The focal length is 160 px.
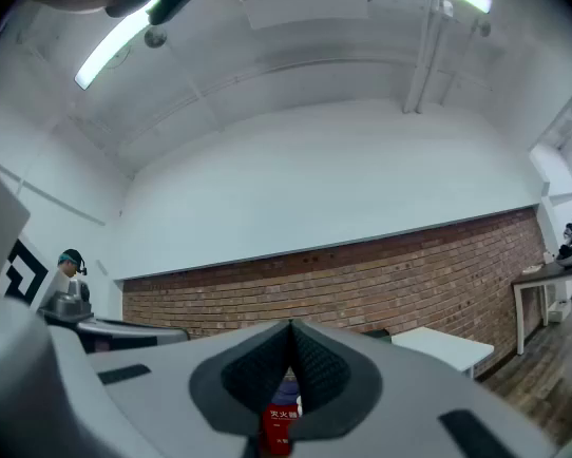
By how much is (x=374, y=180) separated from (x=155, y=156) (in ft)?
9.509

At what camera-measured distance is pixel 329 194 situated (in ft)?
3.751

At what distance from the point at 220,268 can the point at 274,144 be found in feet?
4.160

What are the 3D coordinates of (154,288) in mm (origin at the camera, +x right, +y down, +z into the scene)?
(-1395, 602, 1343)

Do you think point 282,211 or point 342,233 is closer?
point 342,233

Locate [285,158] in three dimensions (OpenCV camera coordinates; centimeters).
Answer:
(-0.6, -62.7, 137.4)

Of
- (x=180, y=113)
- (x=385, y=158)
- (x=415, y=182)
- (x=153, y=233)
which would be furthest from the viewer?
(x=180, y=113)

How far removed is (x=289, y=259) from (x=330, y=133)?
1.239 meters

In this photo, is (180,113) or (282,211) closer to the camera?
(282,211)

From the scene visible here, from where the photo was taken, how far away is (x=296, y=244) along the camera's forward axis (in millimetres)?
1054

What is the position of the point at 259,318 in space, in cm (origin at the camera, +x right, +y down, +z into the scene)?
(-19.9, 64.4, 104.5)

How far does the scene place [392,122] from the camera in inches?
52.51

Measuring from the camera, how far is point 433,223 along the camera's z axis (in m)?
0.896

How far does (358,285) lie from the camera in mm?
994

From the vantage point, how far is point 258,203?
124.8 cm

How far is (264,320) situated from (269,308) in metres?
0.094

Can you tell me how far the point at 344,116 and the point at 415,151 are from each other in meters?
0.802

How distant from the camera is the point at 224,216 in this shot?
127.4 cm

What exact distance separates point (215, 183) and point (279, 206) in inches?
28.70

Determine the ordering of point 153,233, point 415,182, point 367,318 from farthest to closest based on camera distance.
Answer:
1. point 153,233
2. point 415,182
3. point 367,318

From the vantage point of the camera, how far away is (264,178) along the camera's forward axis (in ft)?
4.375

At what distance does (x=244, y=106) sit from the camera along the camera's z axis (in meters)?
1.655

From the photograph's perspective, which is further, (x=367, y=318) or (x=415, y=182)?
(x=415, y=182)
